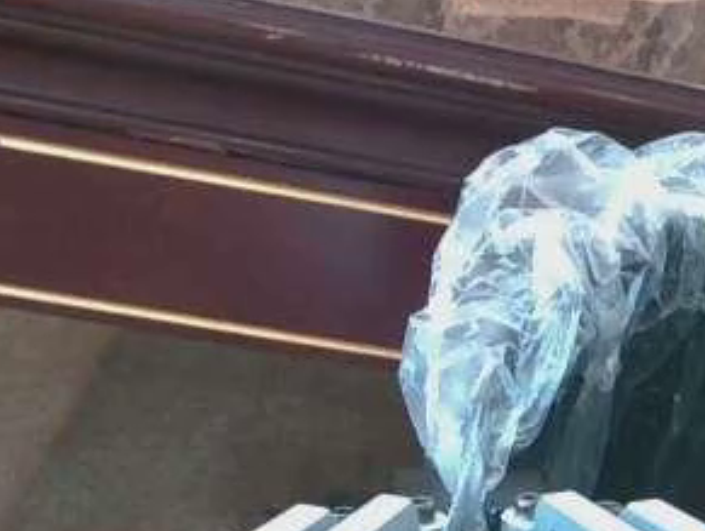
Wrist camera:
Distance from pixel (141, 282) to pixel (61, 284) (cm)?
4.6

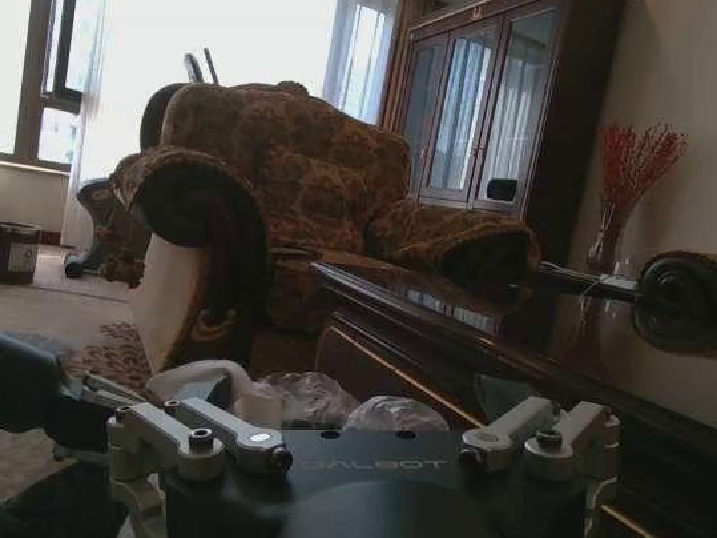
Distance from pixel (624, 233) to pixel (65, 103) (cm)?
328.9

